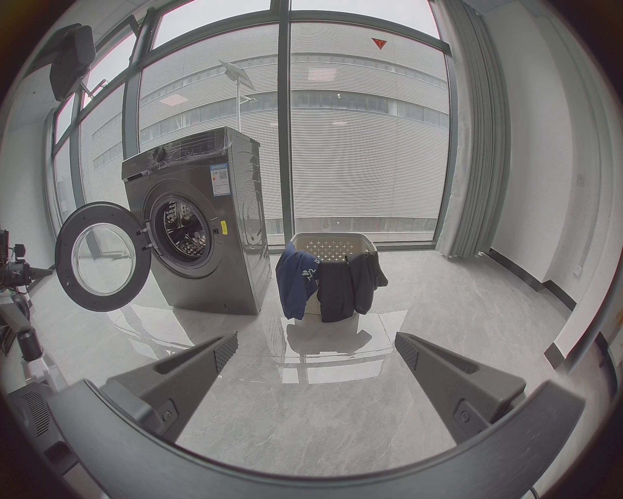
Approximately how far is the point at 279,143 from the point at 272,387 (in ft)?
4.323

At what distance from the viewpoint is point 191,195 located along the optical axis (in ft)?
1.774

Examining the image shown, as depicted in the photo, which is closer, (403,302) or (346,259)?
(346,259)

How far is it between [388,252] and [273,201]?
3.580 ft

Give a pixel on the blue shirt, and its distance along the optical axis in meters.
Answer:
(295, 279), 0.662 meters

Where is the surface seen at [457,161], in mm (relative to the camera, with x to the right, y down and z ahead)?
(1190, -718, 1010)

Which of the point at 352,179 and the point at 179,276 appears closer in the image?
the point at 179,276

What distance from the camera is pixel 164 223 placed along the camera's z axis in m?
0.658

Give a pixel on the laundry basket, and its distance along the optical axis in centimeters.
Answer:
(335,246), 91.1 centimeters

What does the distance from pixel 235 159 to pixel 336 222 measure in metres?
1.027

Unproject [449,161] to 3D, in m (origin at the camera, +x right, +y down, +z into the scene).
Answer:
(1.276, -0.817, 1.178)

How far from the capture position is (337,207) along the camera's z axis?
4.491 feet

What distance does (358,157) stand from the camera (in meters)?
1.194

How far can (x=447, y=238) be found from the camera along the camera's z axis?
125.0 centimetres

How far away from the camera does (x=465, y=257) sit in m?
1.254

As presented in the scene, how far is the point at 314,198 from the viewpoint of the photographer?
1.329 metres

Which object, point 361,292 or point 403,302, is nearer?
point 361,292

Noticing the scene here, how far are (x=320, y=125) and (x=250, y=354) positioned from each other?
147.5cm

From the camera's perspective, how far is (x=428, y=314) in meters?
0.767
